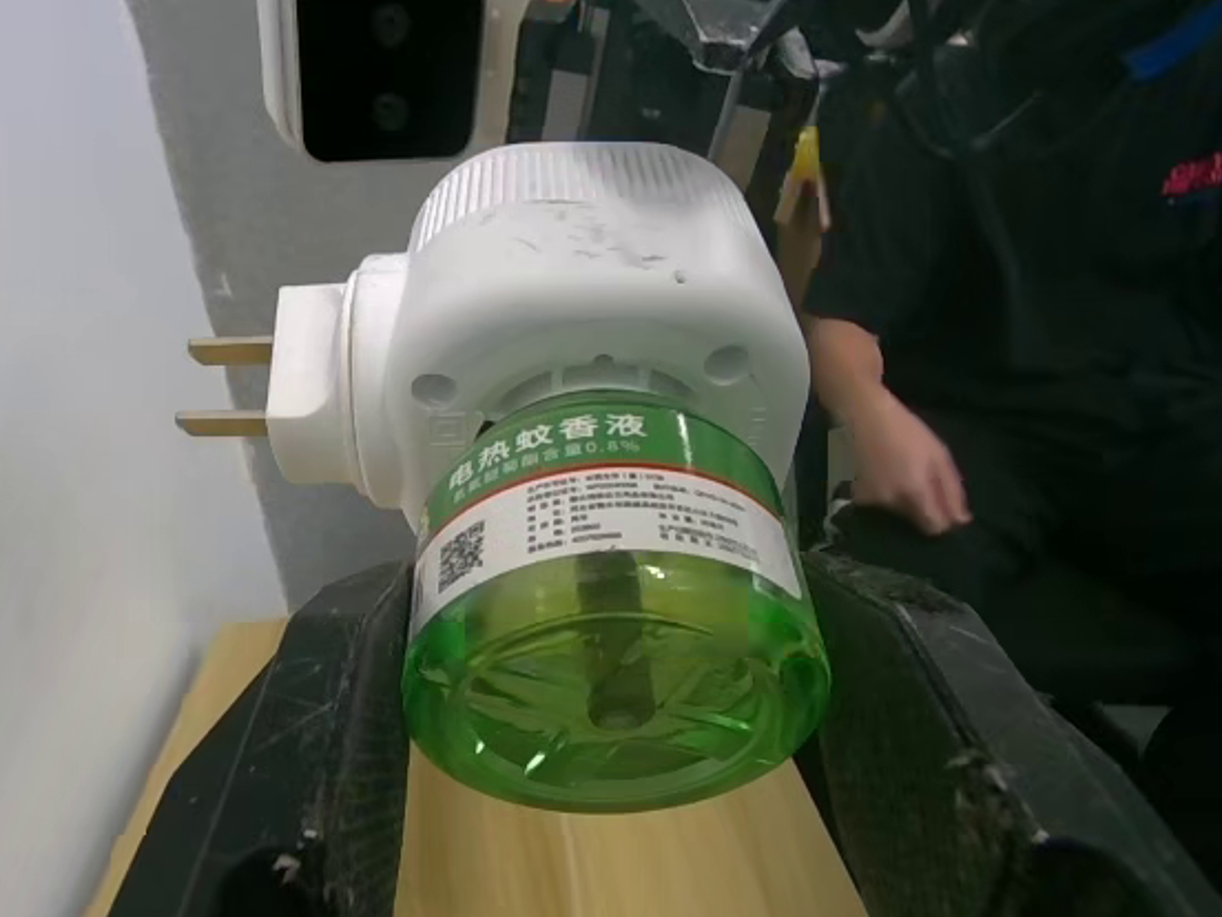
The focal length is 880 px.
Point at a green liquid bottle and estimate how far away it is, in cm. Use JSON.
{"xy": [616, 654], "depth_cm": 7.4}
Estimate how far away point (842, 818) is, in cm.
8.2
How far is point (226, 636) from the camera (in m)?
0.531
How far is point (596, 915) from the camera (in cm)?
32.5
